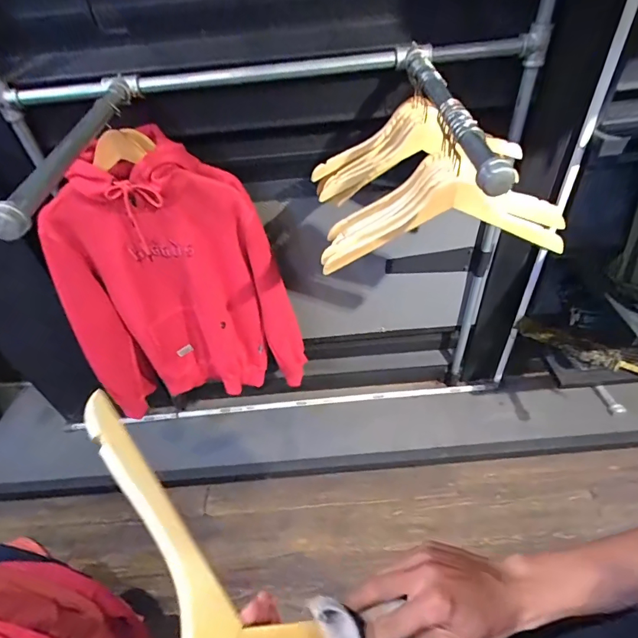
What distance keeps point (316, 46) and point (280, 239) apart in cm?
48.8

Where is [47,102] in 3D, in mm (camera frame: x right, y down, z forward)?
(-592, -472, 888)

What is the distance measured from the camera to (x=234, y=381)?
49.48 inches

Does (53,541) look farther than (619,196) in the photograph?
Yes

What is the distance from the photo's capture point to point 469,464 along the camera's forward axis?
149.1cm

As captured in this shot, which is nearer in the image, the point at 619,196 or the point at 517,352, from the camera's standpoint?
the point at 619,196

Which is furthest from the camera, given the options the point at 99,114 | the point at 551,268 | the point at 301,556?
the point at 301,556

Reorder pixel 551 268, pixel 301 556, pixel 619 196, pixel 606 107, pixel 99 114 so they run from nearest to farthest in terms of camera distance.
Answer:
pixel 99 114 < pixel 606 107 < pixel 619 196 < pixel 551 268 < pixel 301 556

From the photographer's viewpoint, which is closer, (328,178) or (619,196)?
(328,178)

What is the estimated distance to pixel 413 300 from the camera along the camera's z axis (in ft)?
4.50

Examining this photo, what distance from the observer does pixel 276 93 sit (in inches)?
35.21

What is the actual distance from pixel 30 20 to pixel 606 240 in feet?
4.91

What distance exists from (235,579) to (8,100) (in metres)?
1.45

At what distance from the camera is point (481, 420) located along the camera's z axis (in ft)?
5.12

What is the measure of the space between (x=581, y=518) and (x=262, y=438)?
1153 millimetres

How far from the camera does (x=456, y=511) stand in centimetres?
141.8

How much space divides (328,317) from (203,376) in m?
0.46

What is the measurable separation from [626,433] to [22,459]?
7.342 ft

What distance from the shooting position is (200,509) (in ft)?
4.84

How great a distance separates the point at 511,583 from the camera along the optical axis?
0.35 meters

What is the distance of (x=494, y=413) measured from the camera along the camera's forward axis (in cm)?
157.8

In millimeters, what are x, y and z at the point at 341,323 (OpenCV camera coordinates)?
(78, 16, 1432)

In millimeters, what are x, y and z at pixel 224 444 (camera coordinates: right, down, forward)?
(-374, 495, 1607)
